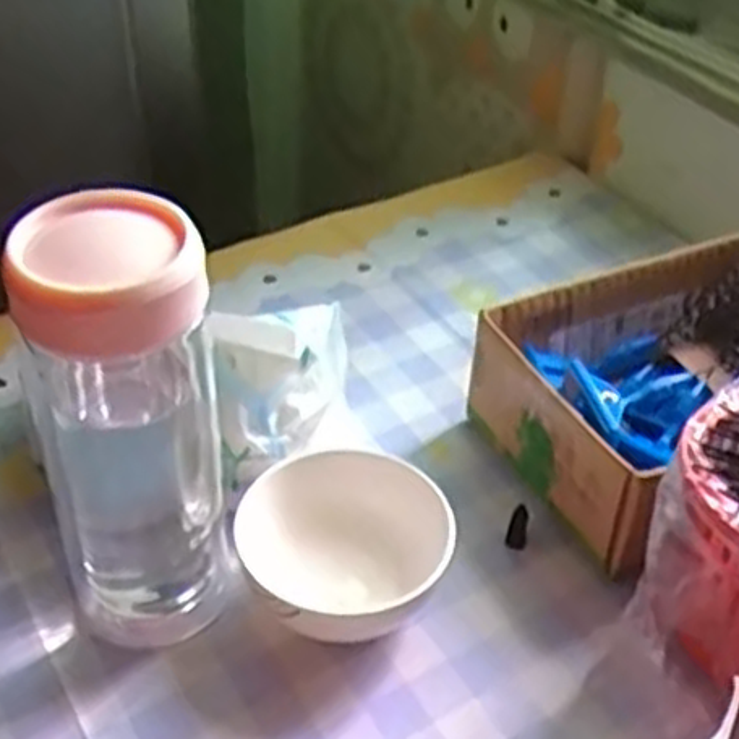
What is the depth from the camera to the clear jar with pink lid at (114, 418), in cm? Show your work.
Edge pixels: (93, 187), (146, 649)
Actual size across the view ≈ 17.8 cm
Size in the image = √((146 - 93)² + (649 - 187)²) = 465 px
Focal length ≈ 1040 px
Depth = focal length × actual size / size in the image = 1040 × 17.8 / 465 = 39.8 cm
